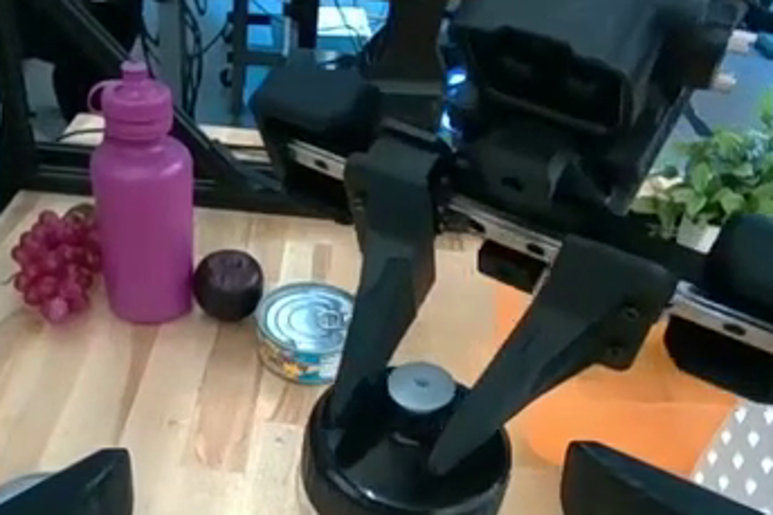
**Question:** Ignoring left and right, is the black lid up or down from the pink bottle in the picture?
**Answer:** down

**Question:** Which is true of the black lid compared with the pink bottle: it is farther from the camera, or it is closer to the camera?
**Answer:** closer

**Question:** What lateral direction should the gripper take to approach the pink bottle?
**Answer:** left

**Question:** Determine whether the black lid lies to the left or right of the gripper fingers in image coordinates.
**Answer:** right

